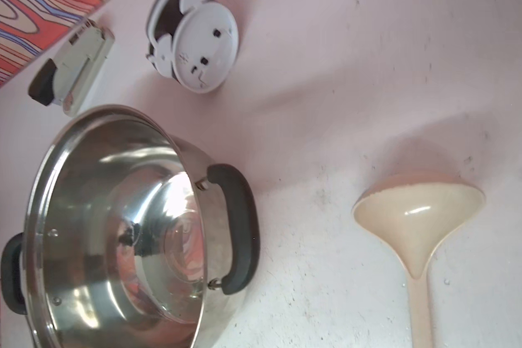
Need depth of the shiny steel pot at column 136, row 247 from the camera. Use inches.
Around 15.8 inches.
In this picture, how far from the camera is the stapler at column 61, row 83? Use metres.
Around 0.441 metres.
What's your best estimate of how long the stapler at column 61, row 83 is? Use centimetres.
Around 14.0 centimetres.
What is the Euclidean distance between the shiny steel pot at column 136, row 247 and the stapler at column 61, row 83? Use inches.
Around 11.0 inches.
